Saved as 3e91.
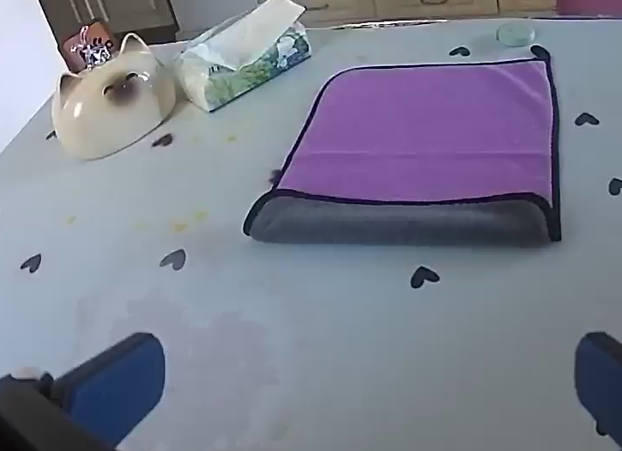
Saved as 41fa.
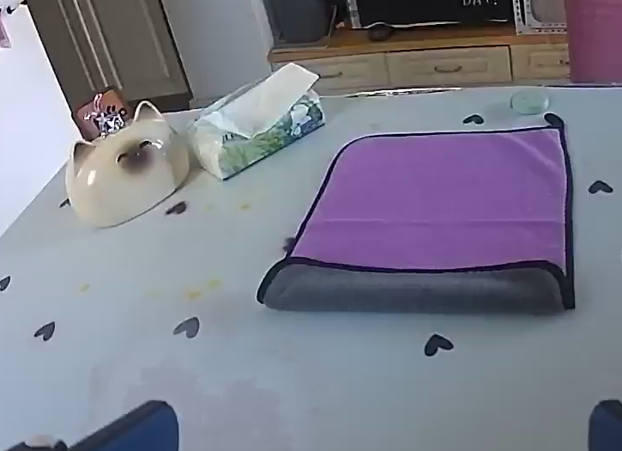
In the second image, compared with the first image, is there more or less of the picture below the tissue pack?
Less.
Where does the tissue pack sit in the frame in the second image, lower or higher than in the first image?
Lower.
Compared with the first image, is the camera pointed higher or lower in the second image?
Higher.
